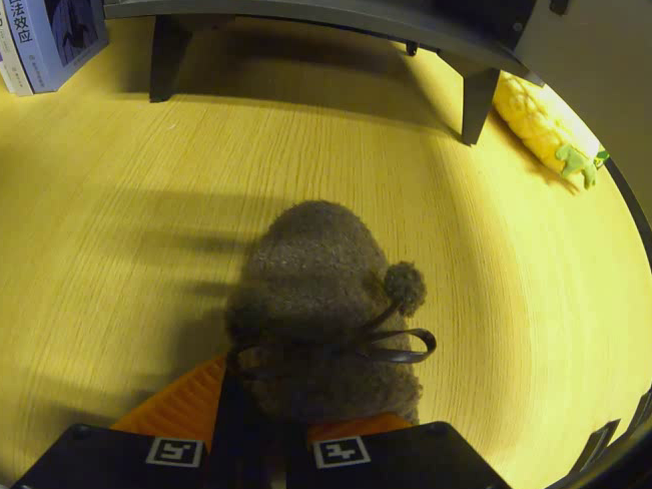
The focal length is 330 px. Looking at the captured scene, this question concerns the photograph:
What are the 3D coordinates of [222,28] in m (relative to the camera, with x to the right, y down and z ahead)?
(-0.145, -0.386, 0.387)

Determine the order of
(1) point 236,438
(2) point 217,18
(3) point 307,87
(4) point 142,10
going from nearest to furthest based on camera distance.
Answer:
(1) point 236,438, (4) point 142,10, (2) point 217,18, (3) point 307,87

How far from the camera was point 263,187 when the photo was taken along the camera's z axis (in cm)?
23.0

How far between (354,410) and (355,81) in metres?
0.380

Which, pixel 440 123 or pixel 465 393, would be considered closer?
pixel 465 393

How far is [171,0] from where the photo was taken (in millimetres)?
151

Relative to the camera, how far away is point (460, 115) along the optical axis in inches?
14.11

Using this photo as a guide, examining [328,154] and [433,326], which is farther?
[328,154]

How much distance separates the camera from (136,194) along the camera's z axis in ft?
0.662

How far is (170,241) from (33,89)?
0.325m

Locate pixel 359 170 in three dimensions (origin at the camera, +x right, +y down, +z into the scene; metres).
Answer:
(0.028, -0.068, 0.262)

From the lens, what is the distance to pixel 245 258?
7.77 inches

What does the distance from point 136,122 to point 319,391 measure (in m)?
0.284

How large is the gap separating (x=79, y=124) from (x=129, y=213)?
14.8 centimetres

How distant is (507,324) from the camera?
0.705 feet

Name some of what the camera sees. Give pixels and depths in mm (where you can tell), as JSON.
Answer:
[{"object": "brown fuzzy shoe", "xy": [319, 288]}, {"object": "yellow wooden tabletop", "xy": [39, 227], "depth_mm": 166}]

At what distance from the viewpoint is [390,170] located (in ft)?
0.887

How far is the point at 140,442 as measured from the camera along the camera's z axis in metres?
0.059
